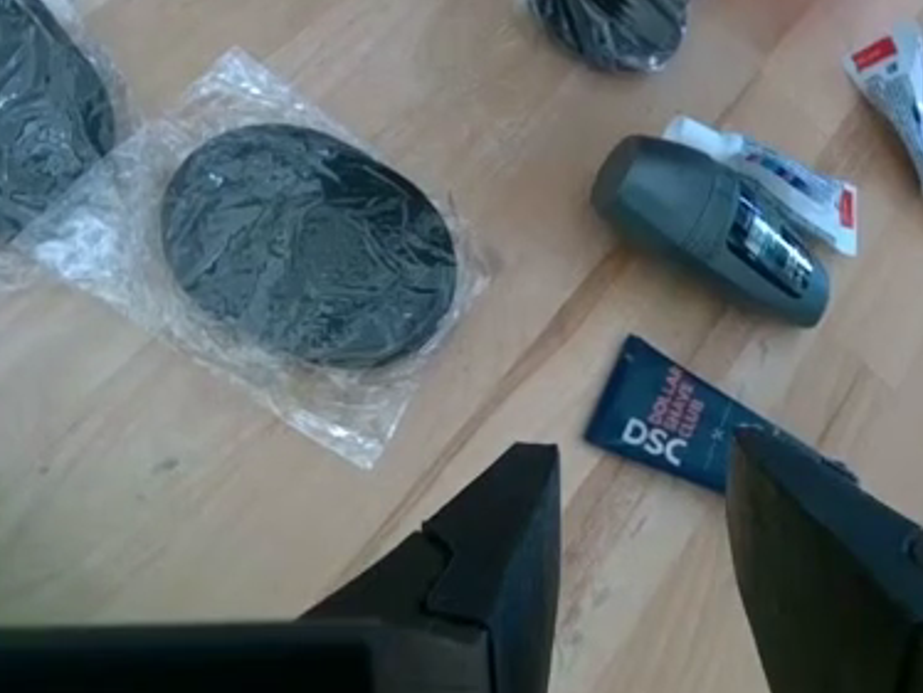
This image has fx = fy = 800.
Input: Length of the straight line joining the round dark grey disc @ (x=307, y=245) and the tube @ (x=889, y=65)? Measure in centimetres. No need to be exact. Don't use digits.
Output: Twenty-eight centimetres.
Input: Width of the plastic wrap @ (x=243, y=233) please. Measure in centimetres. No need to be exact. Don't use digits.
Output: Twelve centimetres.
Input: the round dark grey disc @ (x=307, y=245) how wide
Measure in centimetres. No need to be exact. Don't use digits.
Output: Ten centimetres.
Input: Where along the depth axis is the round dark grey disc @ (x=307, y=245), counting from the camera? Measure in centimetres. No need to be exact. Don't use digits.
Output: Twenty-seven centimetres.
